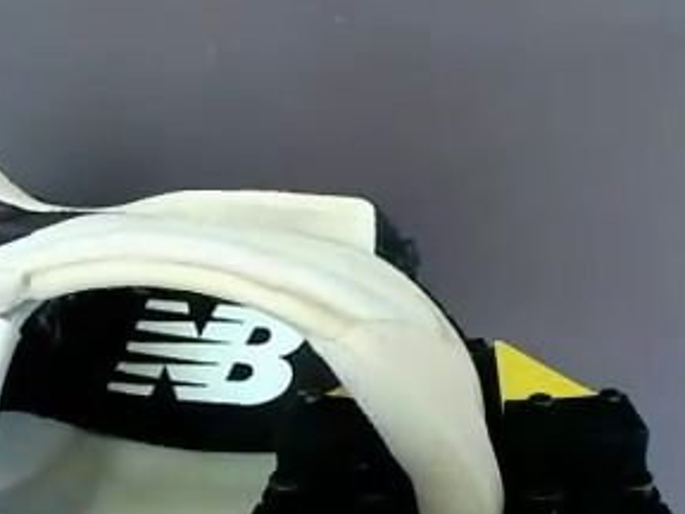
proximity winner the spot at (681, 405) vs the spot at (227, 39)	The spot at (227, 39).
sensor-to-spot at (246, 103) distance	24.3 centimetres.
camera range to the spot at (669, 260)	26.4 centimetres.
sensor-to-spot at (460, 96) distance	24.6 centimetres.
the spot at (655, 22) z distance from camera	24.2 centimetres.
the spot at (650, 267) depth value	26.3 centimetres.
